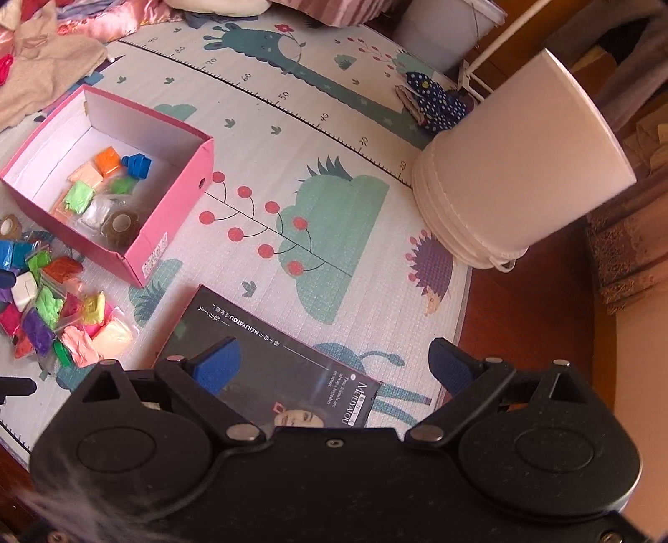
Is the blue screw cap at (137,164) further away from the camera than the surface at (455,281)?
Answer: no
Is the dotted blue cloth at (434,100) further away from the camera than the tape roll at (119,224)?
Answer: yes
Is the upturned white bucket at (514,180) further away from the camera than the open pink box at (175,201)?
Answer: yes
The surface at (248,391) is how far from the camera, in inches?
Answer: about 13.6 in
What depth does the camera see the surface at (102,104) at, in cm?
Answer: about 33.0 cm
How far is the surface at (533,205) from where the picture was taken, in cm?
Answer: about 43.9 cm
